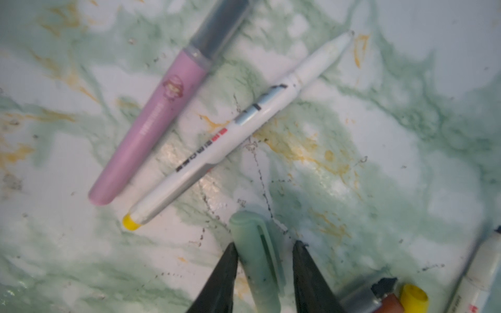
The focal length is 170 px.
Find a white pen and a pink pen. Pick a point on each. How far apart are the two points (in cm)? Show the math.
White pen: pixel (211, 153), depth ≈ 7.6 cm
Pink pen: pixel (185, 75), depth ≈ 6.8 cm
Gap in the image plane ≈ 3.0 cm
Depth gap = 7.6 - 6.8 = 0.8 cm
Straight-line distance = √(gap in the image plane² + depth gap²) = √(3.0² + 0.8²) = 3.1 cm
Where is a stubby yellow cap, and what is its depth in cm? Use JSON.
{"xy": [415, 300], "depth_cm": 9.3}
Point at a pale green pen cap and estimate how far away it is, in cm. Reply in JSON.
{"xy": [256, 248], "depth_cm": 8.6}
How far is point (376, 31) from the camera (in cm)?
7.4
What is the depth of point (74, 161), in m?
0.09
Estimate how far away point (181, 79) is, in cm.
6.8
